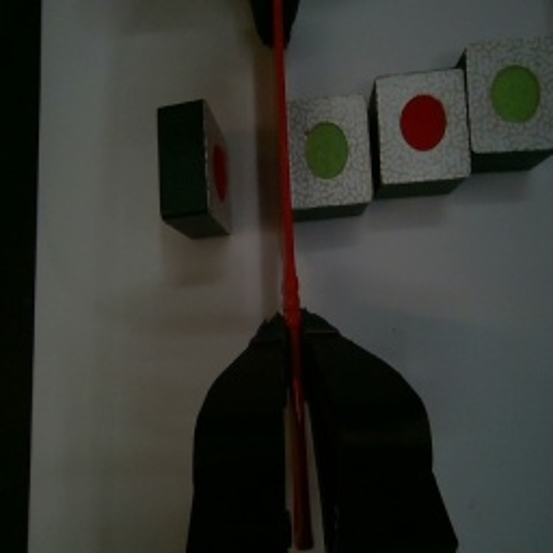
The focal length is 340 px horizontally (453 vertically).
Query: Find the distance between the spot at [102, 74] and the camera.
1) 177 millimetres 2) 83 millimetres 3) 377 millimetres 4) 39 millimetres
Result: 1
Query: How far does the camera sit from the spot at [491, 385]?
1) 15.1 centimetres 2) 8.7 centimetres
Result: 1
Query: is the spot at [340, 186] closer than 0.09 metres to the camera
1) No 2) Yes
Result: 1
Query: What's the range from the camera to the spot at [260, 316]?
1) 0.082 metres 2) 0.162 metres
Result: 2
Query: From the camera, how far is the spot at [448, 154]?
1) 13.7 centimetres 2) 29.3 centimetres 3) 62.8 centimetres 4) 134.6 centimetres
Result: 1
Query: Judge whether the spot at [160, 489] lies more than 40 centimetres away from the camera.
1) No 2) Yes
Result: 1
